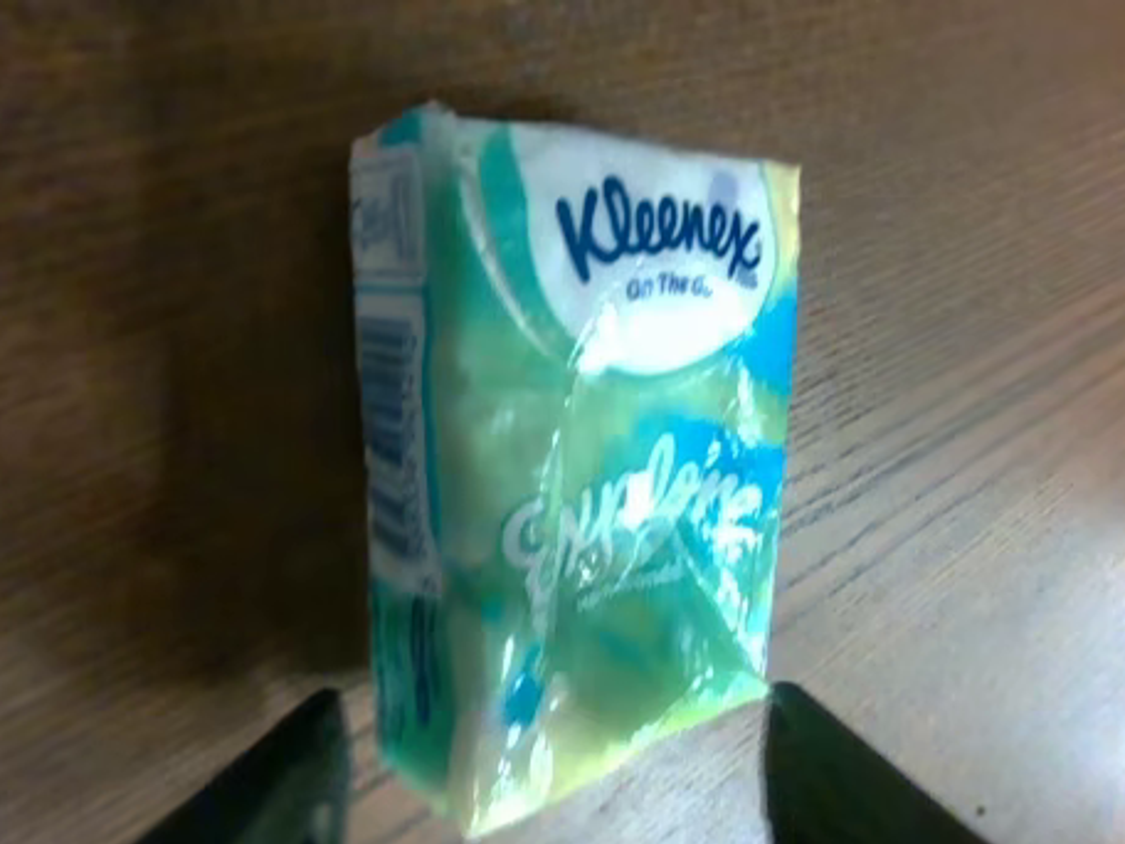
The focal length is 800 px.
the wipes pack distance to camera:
0.079 m.
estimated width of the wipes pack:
0.052 m.
